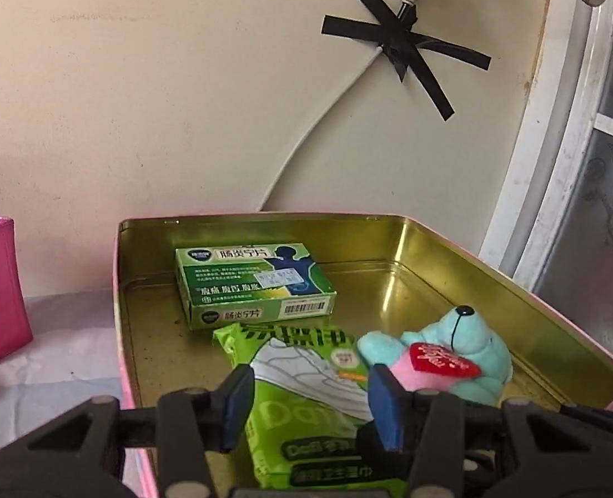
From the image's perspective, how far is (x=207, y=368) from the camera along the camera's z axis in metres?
0.27

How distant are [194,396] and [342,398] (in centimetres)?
10.7

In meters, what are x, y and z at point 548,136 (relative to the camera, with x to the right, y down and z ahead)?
(0.329, -0.160, 0.483)

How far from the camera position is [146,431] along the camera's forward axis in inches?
3.50

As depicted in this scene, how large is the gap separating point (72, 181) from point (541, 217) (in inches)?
22.77

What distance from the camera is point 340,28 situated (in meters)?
0.34

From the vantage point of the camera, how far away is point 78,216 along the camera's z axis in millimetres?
308

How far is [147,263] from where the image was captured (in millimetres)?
341

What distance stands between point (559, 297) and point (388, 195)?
318mm

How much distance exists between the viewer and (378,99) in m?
0.39

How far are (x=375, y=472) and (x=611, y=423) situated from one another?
0.10 meters

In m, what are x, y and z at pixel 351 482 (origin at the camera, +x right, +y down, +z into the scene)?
(0.019, 0.095, 0.149)

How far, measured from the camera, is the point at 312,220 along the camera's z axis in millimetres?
397

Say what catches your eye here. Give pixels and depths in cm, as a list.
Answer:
- crinkly green wipes pack (299, 360): 21.1 cm
- gold-lined pink tin (265, 221): 37.7 cm

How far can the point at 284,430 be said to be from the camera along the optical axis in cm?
17.1

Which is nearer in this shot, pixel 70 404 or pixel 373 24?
pixel 70 404

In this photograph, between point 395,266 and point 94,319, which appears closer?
point 94,319

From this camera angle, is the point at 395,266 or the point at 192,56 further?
the point at 395,266
